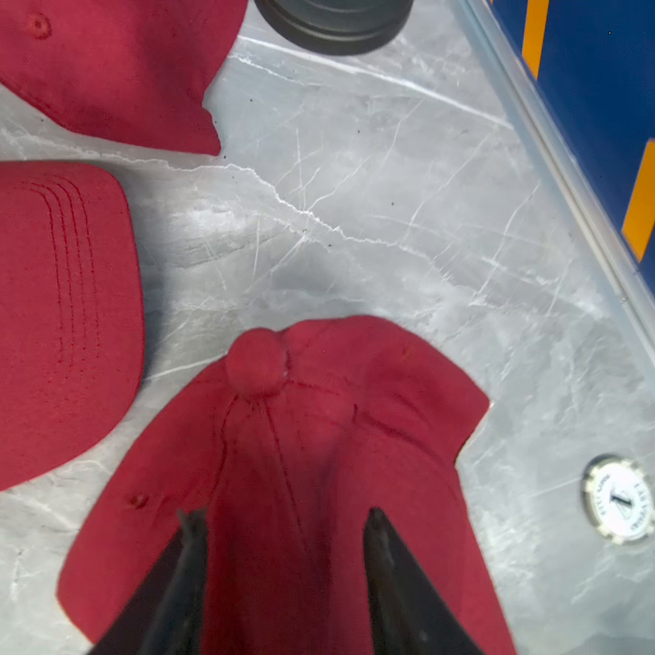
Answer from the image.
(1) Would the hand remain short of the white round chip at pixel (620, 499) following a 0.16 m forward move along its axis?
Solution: No.
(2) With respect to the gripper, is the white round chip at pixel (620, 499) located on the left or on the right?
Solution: right
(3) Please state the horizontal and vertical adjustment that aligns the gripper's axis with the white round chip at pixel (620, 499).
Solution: Right by 0.176 m, then down by 0.078 m.
